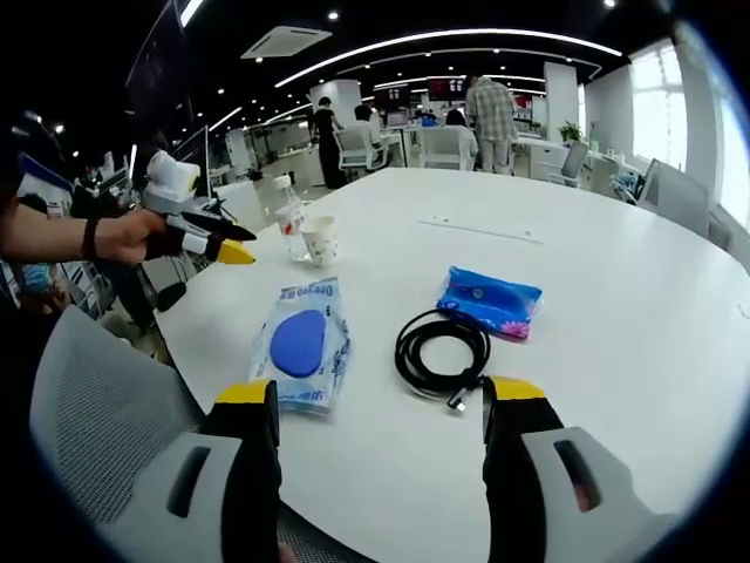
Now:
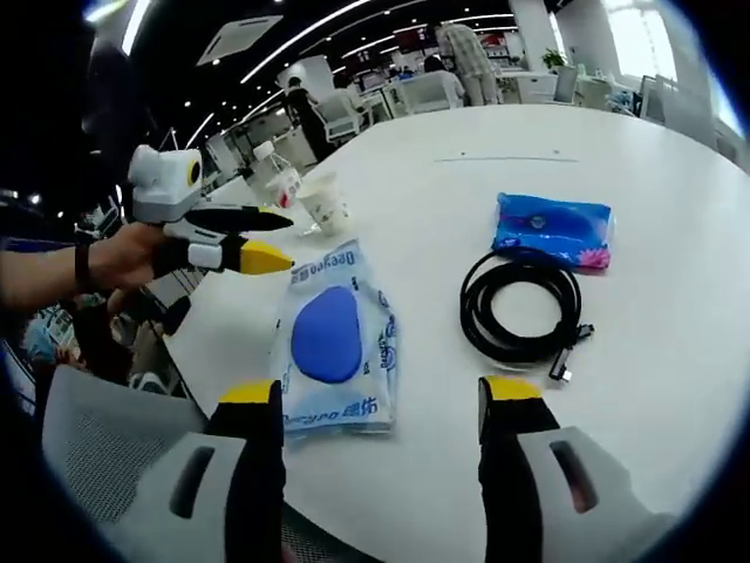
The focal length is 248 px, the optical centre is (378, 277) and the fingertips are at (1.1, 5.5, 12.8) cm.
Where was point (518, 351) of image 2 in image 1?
[430, 382]
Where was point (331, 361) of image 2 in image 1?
[297, 361]
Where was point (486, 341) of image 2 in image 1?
[409, 372]
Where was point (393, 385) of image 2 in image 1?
[337, 386]
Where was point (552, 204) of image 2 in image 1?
[492, 281]
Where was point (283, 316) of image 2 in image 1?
[268, 321]
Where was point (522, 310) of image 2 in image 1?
[443, 355]
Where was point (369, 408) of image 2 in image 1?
[316, 397]
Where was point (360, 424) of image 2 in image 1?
[308, 404]
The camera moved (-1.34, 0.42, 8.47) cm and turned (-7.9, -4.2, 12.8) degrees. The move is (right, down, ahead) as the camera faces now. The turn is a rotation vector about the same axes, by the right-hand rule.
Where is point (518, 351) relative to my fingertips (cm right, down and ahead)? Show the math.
Same point in image 1: (430, 382)
Lens distortion: too large to triangulate
Estimated depth ≈ 14.7 cm
Right of the camera ≈ 9.7 cm
Down from the camera ≈ 5.1 cm
Offset = (right, down, depth) - fingertips = (9.7, 5.1, 14.7) - (1.1, 5.5, 12.8) = (8.6, -0.4, 1.9) cm
Between the fingers? no
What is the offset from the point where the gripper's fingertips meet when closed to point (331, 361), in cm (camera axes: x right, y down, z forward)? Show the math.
Same point in image 1: (297, 361)
Lens distortion: too large to triangulate
Estimated depth ≈ 20.2 cm
Right of the camera ≈ -4.1 cm
Down from the camera ≈ 7.2 cm
Offset = (right, down, depth) - fingertips = (-4.1, 7.2, 20.2) - (1.1, 5.5, 12.8) = (-5.2, 1.7, 7.4) cm
Between the fingers? no
